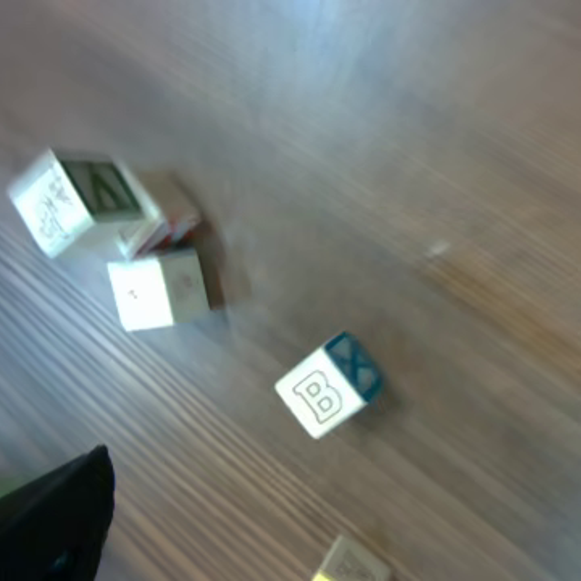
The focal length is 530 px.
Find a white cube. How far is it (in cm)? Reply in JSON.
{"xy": [157, 281], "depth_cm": 23.3}
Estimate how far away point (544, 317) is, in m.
0.214
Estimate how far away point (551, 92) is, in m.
0.198
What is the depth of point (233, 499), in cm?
28.2
